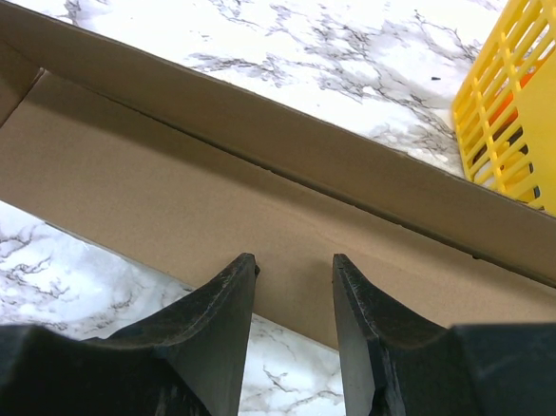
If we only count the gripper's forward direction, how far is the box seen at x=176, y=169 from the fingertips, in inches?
1.5 inches.

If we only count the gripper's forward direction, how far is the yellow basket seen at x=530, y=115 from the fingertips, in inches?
5.4 inches.

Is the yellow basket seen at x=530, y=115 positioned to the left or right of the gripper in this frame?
Right.

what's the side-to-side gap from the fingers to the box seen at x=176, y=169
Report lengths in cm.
Left 5.0 centimeters.

